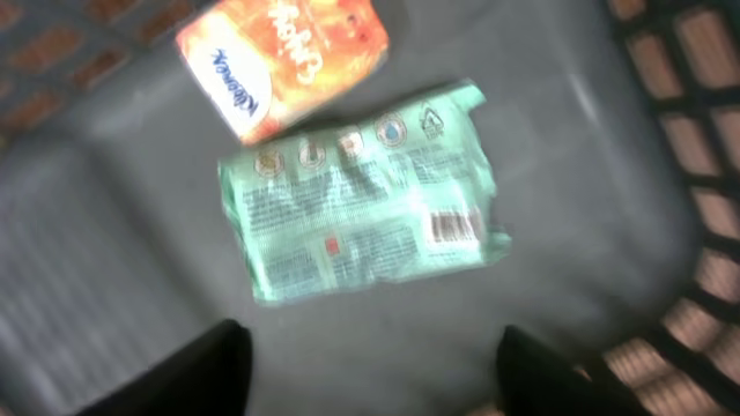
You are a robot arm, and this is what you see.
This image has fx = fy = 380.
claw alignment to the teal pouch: 0.5 centimeters to the left; 0.3 centimeters up.
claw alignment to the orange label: 3.7 centimeters to the left; 6.2 centimeters up.
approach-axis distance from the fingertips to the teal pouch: 8.0 centimeters.
